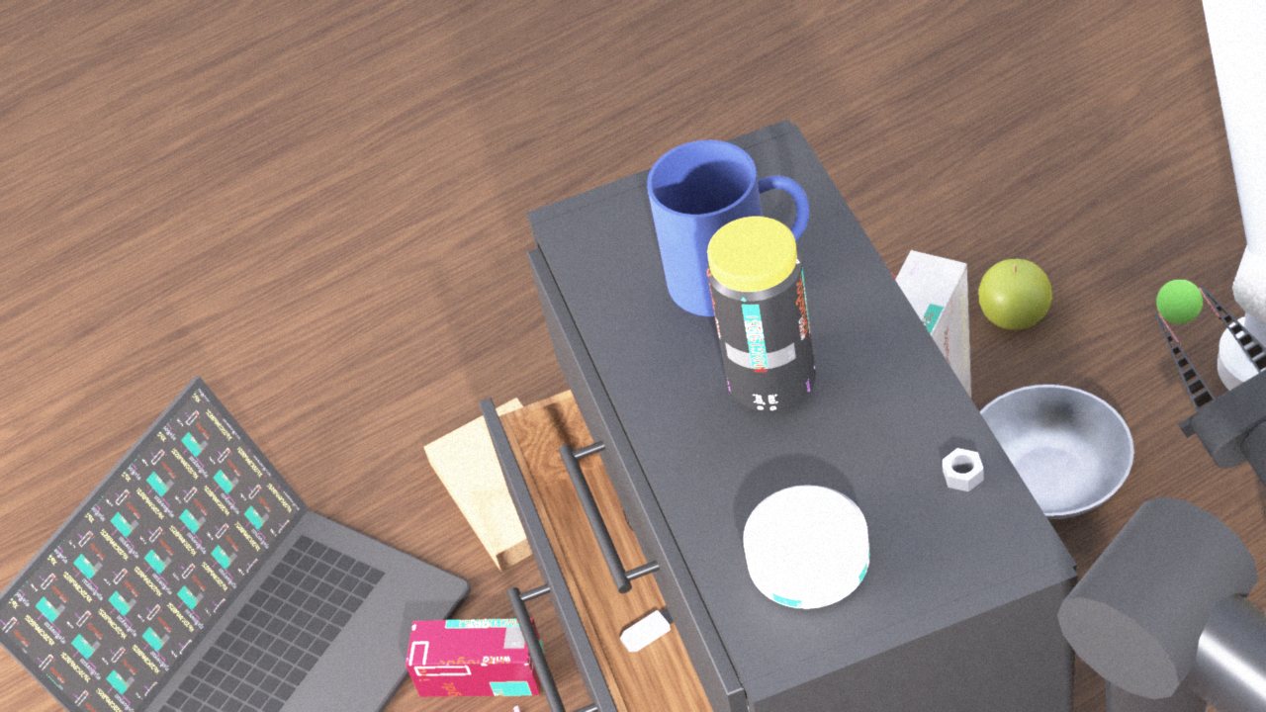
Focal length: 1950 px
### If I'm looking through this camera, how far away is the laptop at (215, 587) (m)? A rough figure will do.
2.0 meters

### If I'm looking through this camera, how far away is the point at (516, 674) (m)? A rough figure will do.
1.9 meters

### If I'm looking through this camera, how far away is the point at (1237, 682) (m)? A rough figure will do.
1.0 meters

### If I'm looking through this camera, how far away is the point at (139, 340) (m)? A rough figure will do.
2.3 meters

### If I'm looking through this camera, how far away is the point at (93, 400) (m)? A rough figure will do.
2.2 meters

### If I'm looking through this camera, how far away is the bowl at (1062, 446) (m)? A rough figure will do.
2.0 meters

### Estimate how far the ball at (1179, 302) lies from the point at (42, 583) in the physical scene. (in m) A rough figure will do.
1.1 meters

